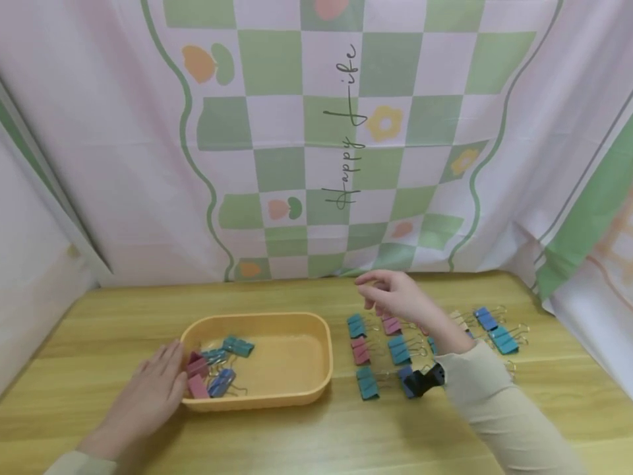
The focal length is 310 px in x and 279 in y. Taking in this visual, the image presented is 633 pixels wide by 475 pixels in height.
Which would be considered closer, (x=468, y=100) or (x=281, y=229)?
(x=468, y=100)

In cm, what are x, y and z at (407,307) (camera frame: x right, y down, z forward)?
(11.3, 9.6, 38.7)

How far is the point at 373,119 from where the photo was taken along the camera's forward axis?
486 mm

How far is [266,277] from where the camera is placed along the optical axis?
0.73 metres

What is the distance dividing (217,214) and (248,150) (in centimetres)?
15.5

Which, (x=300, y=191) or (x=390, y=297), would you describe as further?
(x=300, y=191)

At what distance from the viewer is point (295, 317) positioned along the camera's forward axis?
0.61 m

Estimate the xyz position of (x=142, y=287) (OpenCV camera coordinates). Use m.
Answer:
(-0.384, 0.123, 0.720)

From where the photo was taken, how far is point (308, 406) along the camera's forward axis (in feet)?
1.61

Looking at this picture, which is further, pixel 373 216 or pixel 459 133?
pixel 373 216

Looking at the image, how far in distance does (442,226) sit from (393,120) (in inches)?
11.10

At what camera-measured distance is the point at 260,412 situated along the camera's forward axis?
0.48 metres

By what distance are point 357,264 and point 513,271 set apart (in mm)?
388

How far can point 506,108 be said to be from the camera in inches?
20.16

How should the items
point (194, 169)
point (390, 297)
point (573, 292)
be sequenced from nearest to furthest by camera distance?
point (390, 297) < point (194, 169) < point (573, 292)

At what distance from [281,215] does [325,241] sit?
112 mm

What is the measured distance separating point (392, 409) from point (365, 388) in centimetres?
5.2

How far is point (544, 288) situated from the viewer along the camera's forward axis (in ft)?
2.07

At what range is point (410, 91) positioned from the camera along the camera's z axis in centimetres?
46.6

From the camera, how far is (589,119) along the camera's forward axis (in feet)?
1.74

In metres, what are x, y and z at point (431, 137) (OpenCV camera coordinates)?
(0.191, -0.184, 0.514)

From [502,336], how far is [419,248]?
24.3 cm

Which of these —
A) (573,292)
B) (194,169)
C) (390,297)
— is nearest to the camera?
(390,297)
